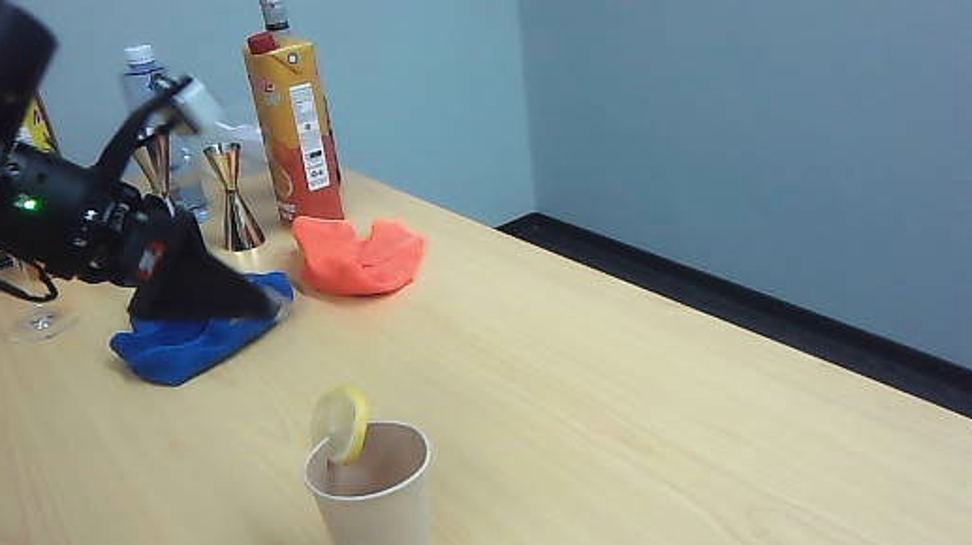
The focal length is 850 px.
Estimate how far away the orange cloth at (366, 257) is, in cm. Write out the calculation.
Real size ≈ 13.6 cm
Edges: (301, 256), (423, 258)
Size in the image = √((423 − 301)² + (258 − 256)²) = 122 px
Depth = focal length × real size ÷ size in the image = 850 × 13.6 ÷ 122 = 94.8 cm
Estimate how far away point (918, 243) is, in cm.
186.3
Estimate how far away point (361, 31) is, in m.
2.306
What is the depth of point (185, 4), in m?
1.996
